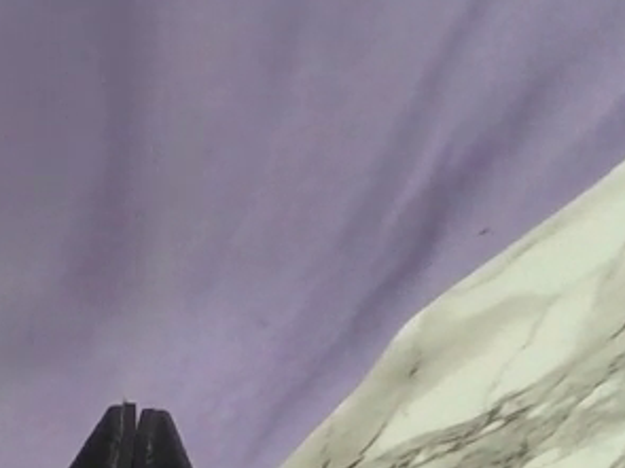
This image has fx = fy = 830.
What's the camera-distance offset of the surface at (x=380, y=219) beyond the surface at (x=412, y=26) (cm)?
2.3
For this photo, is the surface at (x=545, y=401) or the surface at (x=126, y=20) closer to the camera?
surface at (x=126, y=20)
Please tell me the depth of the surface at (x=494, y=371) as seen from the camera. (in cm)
22.0
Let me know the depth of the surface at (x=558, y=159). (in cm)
17.7
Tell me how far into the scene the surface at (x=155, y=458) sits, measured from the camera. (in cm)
11.2
